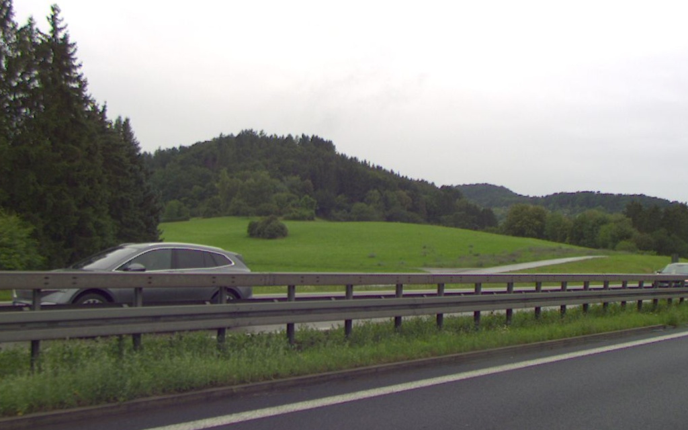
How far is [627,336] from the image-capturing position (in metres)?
15.0

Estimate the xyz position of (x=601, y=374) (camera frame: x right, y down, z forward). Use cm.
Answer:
(359, 217, 953)

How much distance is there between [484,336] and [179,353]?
6.16 m

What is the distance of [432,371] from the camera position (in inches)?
371

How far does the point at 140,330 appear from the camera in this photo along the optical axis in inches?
311

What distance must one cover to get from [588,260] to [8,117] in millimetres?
57031

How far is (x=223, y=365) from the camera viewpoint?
8.12 meters

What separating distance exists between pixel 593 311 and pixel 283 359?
37.5ft

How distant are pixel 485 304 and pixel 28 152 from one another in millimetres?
36037

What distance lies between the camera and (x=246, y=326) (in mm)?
10830

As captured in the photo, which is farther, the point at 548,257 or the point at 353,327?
the point at 548,257

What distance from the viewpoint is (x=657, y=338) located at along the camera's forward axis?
14.6 m

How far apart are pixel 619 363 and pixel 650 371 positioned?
0.81 meters

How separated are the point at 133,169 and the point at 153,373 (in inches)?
2758

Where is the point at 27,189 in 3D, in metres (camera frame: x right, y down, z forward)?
(-20.95, -1.63, 42.86)

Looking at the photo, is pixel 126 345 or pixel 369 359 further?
pixel 369 359

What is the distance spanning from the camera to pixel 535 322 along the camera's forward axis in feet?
50.4

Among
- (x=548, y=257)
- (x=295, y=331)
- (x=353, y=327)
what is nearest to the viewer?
(x=295, y=331)

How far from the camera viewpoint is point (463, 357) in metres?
11.1

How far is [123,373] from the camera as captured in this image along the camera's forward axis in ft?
22.5

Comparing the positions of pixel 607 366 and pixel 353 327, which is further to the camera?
pixel 353 327

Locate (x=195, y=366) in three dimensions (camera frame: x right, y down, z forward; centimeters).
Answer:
(-177, 174, 773)

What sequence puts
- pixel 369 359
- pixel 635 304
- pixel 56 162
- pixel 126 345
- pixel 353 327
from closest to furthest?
pixel 126 345 < pixel 369 359 < pixel 353 327 < pixel 635 304 < pixel 56 162
